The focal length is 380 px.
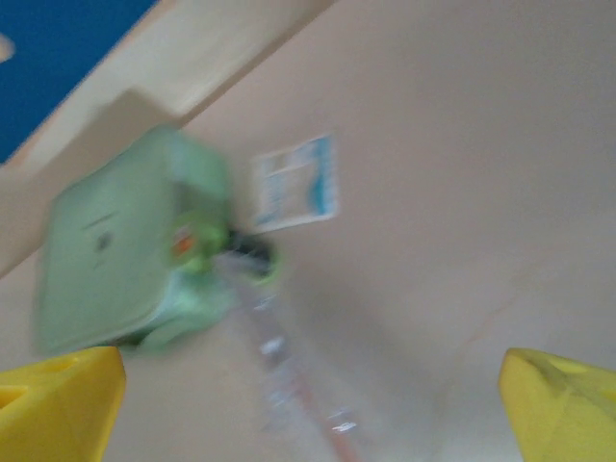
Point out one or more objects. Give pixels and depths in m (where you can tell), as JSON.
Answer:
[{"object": "blue-and-white packet", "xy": [295, 182], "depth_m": 0.401}, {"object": "blurred tray", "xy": [289, 385]}]

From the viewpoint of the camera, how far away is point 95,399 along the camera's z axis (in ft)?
0.274

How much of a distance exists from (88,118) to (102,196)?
6.15 inches

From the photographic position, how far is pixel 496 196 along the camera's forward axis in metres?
0.294

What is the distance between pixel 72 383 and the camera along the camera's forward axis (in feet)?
0.249

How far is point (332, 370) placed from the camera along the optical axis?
1.078 feet

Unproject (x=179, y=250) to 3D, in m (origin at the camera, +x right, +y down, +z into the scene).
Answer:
(-0.106, 0.016, 0.316)

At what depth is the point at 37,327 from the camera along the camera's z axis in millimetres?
449

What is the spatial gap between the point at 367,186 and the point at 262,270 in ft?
0.425

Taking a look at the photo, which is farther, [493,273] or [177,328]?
[177,328]

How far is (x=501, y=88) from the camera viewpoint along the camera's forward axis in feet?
1.033

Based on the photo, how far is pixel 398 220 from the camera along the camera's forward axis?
13.08 inches

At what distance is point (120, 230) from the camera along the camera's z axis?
1.331ft

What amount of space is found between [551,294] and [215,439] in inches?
12.94

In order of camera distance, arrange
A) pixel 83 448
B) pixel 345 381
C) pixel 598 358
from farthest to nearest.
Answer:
pixel 345 381, pixel 598 358, pixel 83 448

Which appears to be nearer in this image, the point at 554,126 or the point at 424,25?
the point at 554,126

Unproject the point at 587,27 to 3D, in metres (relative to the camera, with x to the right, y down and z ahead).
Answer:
(0.219, -0.158, 0.292)

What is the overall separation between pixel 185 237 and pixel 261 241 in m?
0.083
